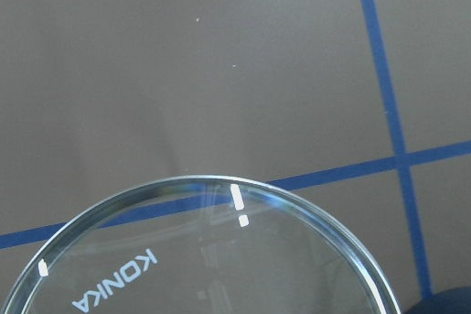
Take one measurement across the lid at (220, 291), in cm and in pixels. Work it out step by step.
True size ≈ 17.5 cm
Edge pixels: (12, 291), (390, 291)
Size in pixels = 390 - 12 = 378 px
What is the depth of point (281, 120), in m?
0.328
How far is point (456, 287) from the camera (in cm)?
33.6
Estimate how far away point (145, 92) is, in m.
0.324
